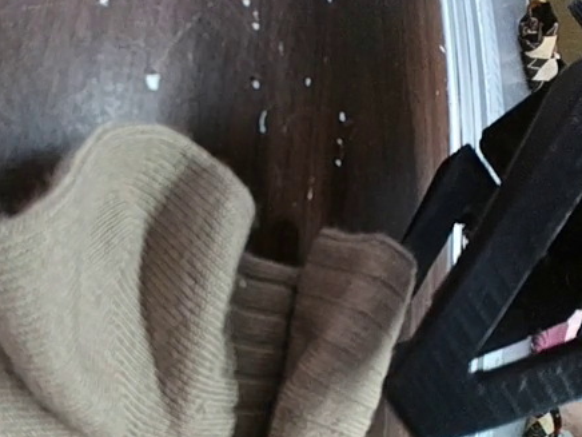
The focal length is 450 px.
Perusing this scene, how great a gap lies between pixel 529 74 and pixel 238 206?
0.527 metres

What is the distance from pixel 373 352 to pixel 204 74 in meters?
0.066

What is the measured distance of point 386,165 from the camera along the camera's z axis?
0.150m

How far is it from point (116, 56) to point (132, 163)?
20mm

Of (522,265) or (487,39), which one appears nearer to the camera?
(522,265)

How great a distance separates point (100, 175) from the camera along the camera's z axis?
61mm

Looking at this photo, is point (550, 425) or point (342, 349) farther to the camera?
point (550, 425)

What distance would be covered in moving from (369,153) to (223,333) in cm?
8.2

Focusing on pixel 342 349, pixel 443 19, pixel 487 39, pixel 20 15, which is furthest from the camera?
pixel 487 39

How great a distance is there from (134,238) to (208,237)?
13 mm

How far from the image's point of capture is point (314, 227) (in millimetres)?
113

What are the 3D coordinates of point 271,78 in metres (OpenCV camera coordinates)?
(-0.004, -0.033, 0.102)

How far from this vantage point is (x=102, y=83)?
6.7 centimetres

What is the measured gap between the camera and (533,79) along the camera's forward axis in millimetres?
480

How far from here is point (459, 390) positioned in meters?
0.068

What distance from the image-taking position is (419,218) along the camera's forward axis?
12.8cm

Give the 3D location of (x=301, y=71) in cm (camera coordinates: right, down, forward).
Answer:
(0.3, -3.8, 11.3)

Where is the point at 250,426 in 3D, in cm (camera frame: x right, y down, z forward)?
(-0.8, 4.3, 8.5)

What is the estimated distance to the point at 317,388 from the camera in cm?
8.4

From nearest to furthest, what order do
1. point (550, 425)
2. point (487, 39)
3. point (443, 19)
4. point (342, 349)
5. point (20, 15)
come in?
1. point (20, 15)
2. point (342, 349)
3. point (443, 19)
4. point (487, 39)
5. point (550, 425)

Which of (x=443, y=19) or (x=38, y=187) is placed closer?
(x=38, y=187)

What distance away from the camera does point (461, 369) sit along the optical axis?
6.8 cm
